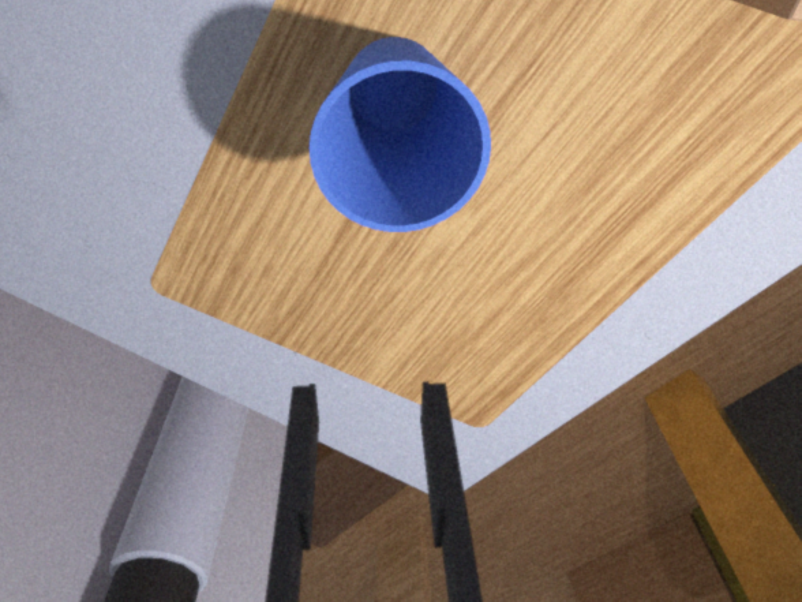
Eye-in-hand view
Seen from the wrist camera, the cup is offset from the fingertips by 0.018 m right.
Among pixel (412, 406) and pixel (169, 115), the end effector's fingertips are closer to pixel (169, 115).
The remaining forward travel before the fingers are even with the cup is 0.185 m.
